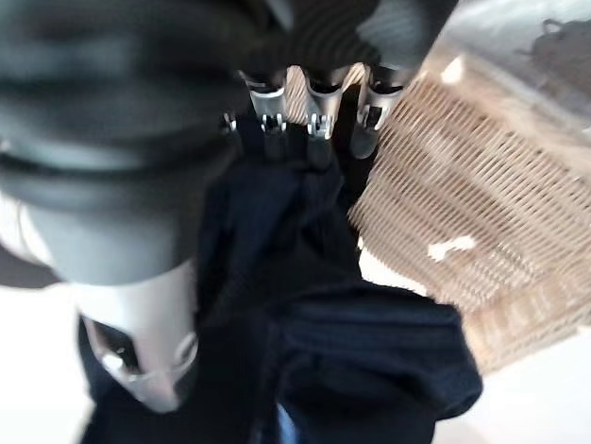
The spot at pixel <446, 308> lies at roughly 14.3 centimeters from the camera.
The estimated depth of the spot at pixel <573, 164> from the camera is 25.3 centimeters.
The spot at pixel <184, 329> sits 7.9 centimeters from the camera.
